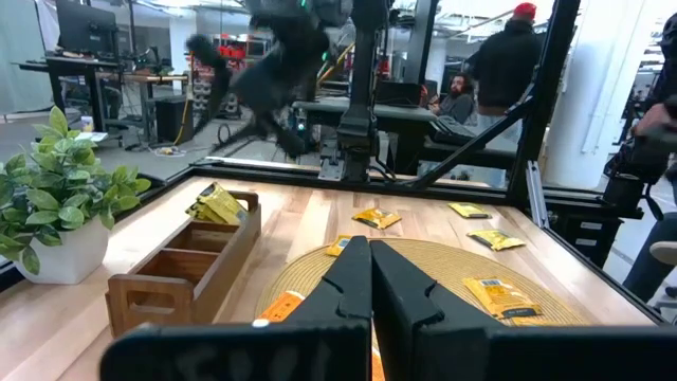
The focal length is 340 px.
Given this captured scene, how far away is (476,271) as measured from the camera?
49.2 cm

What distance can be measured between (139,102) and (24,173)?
3.915 m

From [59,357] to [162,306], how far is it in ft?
0.351

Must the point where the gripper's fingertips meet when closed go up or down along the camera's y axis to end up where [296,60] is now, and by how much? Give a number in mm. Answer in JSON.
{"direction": "up", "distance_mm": 177}

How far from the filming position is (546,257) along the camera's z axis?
555mm

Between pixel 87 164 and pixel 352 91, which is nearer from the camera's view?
pixel 87 164

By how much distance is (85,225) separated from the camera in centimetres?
38.0

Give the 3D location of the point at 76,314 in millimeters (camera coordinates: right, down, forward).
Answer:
(-276, 126, 353)

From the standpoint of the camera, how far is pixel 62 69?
301.2 cm

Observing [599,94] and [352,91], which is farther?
[599,94]

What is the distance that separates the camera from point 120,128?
12.012 feet

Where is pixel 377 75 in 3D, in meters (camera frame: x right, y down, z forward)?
(0.071, -0.237, 0.686)

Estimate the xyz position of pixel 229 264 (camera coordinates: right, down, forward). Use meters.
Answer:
(-0.128, 0.080, 0.390)

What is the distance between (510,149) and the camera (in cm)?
83.0

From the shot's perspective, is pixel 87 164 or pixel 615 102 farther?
pixel 615 102

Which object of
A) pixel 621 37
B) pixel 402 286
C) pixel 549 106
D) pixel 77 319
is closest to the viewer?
pixel 402 286

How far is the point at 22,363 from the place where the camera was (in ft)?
0.979

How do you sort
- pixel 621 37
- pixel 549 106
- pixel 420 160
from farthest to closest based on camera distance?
1. pixel 621 37
2. pixel 420 160
3. pixel 549 106

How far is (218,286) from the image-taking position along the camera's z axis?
359 millimetres

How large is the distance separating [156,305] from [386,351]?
29.1 cm

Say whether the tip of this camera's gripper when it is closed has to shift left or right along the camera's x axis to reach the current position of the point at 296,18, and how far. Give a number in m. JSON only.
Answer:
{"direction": "left", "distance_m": 0.059}

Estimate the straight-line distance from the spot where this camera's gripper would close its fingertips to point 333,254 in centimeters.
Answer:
39.7

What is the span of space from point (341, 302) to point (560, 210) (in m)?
0.943

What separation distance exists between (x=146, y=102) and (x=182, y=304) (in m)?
3.960

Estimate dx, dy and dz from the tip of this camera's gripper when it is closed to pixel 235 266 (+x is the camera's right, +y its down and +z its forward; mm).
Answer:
(-141, 70, 313)

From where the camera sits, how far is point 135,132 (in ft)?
12.120

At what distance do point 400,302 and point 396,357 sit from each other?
14 millimetres
